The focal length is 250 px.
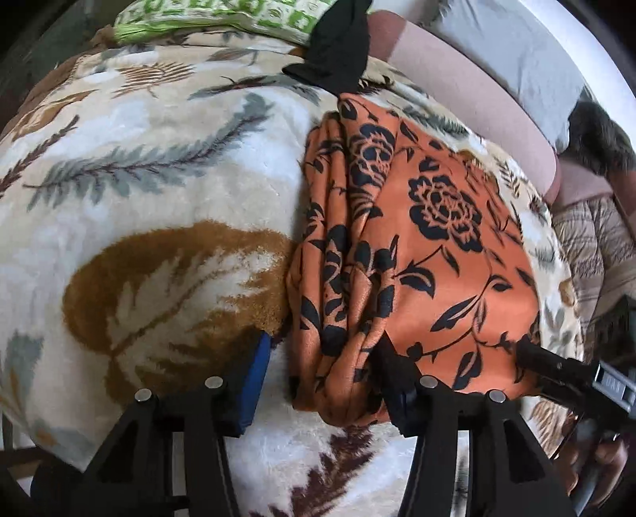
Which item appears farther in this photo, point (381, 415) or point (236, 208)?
point (236, 208)

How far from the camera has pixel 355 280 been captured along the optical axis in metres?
0.116

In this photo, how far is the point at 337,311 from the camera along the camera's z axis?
0.114m

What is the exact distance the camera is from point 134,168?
0.132 m

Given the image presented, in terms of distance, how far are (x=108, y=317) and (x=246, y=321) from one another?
0.258ft

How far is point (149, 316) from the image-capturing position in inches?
4.04

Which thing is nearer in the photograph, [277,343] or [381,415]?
[381,415]

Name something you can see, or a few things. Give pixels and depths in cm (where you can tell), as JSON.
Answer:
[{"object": "orange cloth", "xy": [437, 247], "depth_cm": 13.9}, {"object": "black garment", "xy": [338, 52]}, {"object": "green patterned pillow", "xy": [223, 15]}, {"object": "leaf-patterned blanket", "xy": [158, 179], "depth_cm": 13.6}]

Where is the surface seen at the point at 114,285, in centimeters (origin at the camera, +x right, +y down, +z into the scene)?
(-11.2, 0.7, 10.0)

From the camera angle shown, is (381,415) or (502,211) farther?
(502,211)

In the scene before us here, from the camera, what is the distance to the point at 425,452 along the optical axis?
4.5 cm

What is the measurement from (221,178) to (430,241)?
0.144 metres

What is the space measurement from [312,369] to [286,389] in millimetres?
24

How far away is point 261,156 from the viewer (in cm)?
15.9

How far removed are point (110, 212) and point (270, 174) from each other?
0.379 feet

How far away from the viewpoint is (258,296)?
0.417ft

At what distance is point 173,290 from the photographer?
4.43 inches

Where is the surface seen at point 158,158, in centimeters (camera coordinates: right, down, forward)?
(-12.1, -8.8, 14.3)
